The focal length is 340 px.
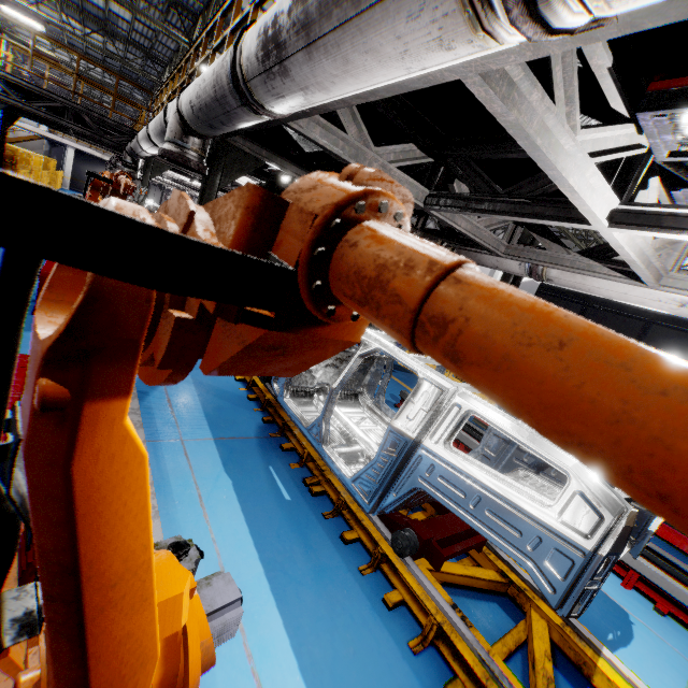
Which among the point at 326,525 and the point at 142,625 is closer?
the point at 142,625

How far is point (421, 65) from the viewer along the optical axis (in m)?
1.31

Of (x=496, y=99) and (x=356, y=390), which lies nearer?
(x=496, y=99)

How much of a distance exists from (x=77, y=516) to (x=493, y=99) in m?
2.16

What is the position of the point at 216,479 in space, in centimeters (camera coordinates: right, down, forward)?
(-129, 138, 348)

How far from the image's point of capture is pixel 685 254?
3.81m

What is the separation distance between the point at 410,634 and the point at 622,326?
13.8m

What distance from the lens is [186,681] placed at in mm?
989

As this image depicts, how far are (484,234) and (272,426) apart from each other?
13.6 ft

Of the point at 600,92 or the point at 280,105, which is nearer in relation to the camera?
the point at 280,105

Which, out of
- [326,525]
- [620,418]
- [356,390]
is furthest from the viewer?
[356,390]

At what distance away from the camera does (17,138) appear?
116 feet

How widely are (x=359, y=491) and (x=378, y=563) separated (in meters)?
0.65

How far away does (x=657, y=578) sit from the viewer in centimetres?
398

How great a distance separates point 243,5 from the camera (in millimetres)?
11484

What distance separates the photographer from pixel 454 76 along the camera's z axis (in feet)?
5.16

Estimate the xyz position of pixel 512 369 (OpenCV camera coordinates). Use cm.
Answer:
(19, 3, 38)

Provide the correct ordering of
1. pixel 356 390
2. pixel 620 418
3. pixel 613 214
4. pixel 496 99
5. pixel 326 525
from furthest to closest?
pixel 356 390 → pixel 326 525 → pixel 613 214 → pixel 496 99 → pixel 620 418

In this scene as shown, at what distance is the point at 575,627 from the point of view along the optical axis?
2961 millimetres

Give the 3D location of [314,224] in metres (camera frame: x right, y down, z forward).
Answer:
(-0.05, -0.19, 0.55)

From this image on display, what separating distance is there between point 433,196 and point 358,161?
1.09 metres

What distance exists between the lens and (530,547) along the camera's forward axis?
6.56ft

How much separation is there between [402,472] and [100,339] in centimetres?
268
